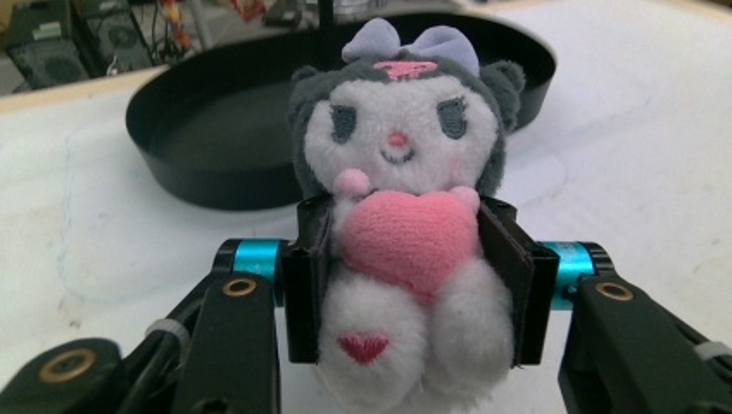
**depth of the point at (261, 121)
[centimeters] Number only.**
26.4

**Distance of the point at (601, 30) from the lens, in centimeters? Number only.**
38.1

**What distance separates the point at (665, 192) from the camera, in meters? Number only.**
0.217

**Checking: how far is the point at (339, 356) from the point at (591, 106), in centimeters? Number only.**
29.3

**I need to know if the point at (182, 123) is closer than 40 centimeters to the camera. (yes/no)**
yes

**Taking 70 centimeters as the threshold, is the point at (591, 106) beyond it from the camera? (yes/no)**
no

